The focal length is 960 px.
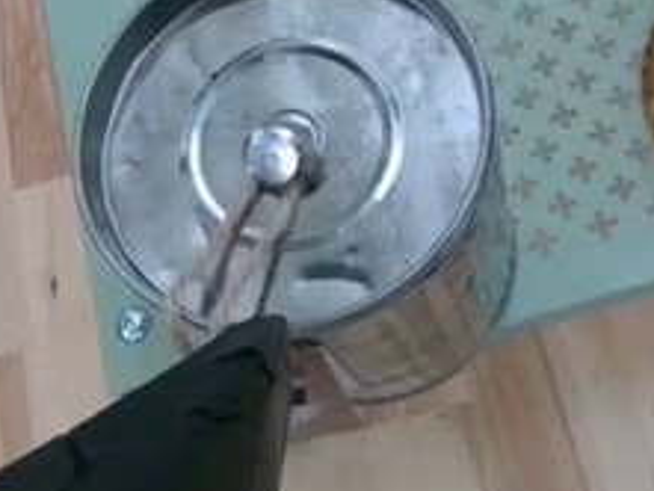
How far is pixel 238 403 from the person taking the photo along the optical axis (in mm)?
87

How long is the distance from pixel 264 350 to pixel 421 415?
29.4cm

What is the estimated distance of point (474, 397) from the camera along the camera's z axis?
381 millimetres

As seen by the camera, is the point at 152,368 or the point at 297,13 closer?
the point at 297,13

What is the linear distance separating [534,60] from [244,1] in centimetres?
10.3

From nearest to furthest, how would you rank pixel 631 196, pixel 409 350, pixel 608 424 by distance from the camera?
pixel 409 350 < pixel 631 196 < pixel 608 424

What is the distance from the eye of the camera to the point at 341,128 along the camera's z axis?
0.537 ft

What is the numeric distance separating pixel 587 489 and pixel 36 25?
326mm

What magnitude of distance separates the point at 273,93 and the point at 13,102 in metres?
0.327

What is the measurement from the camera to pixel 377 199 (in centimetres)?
16.2

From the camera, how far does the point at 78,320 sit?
42.7 cm

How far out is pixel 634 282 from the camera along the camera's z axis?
23.4cm

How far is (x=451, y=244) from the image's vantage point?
160 mm

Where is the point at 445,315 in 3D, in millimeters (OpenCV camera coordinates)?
(23, 13, 181)

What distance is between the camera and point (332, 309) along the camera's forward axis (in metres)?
0.164

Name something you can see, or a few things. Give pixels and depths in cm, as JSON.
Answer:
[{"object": "silver tin", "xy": [297, 178], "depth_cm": 16.2}]

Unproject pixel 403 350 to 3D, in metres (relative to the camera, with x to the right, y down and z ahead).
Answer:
(0.015, 0.020, 0.185)

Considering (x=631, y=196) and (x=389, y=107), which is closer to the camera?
(x=389, y=107)
